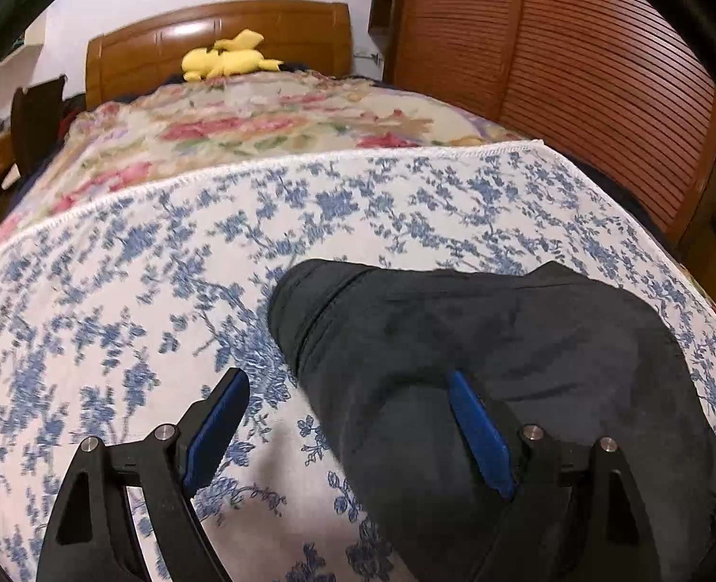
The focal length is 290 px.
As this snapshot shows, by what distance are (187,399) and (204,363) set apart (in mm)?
27

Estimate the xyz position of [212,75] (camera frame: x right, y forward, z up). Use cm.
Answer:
(-61.6, 89.9, 93.7)

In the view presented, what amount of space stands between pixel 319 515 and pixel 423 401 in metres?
0.078

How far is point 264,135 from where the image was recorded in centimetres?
48.8

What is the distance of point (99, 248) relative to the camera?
22.3 centimetres

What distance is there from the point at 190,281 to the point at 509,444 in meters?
0.234

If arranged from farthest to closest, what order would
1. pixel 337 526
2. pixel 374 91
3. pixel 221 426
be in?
pixel 374 91 > pixel 337 526 > pixel 221 426

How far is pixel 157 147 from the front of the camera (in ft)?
1.476

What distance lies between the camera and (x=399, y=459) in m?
0.100

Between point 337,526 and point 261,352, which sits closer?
point 337,526

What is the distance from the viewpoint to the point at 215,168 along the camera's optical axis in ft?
1.172

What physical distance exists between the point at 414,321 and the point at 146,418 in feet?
0.539

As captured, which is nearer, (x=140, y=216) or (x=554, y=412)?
(x=554, y=412)

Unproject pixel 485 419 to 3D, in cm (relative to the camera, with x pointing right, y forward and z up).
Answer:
(4.0, 8.0, -4.0)

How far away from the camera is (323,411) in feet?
0.435

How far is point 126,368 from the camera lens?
0.485 feet

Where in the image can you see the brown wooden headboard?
(166, 39)

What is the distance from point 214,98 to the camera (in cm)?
82.2
